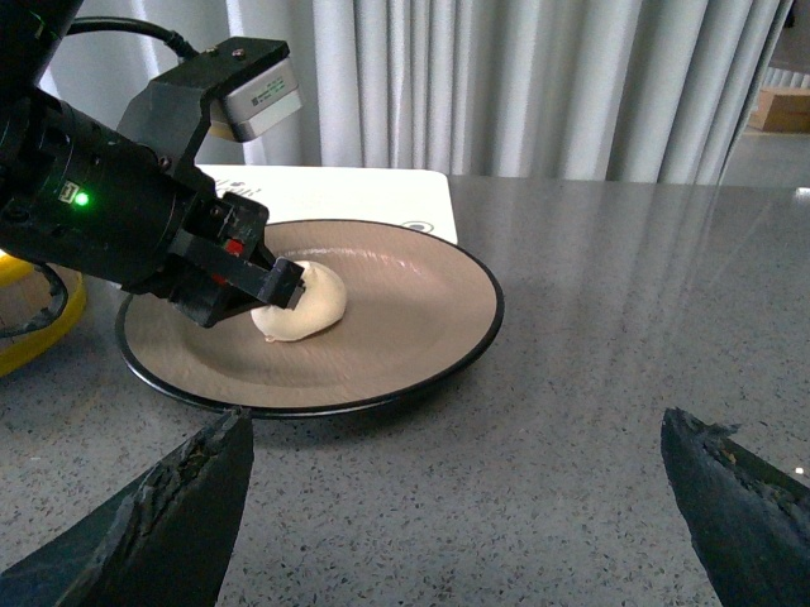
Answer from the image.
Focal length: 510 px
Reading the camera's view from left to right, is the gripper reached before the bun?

No

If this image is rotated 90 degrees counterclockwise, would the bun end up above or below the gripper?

Below

